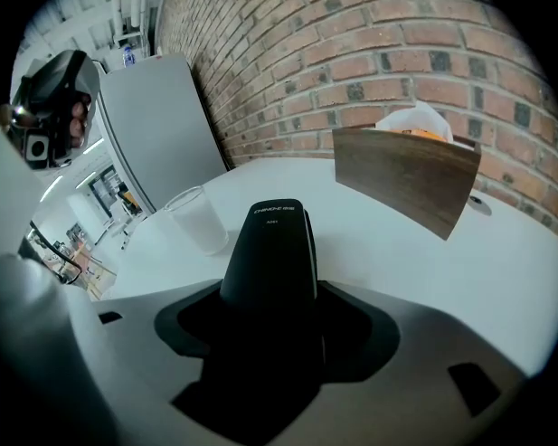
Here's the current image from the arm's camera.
> whats closer to the camera the point at (238, 251) or the point at (267, 118)
Of the point at (238, 251) and the point at (267, 118), the lower depth value goes to the point at (238, 251).
> depth of the black telephone at (270, 248)
The range from the camera to the black telephone at (270, 248) is 9.2cm.
> Which one is more distant from the lens: the point at (231, 206) or the point at (358, 203)?
Between the point at (231, 206) and the point at (358, 203), the one lying at greater depth is the point at (231, 206).
> Give me the depth of the point at (285, 219).
The point at (285, 219) sits 10.6cm from the camera.
> Need to know the nearer one: the point at (394, 260) or the point at (316, 229).
Checking the point at (394, 260) against the point at (316, 229), the one with less depth is the point at (394, 260).
> Distance of the black telephone at (270, 248) relative to the point at (231, 206)?
As the crow flies, the point at (231, 206) to the black telephone at (270, 248) is 20.9cm.
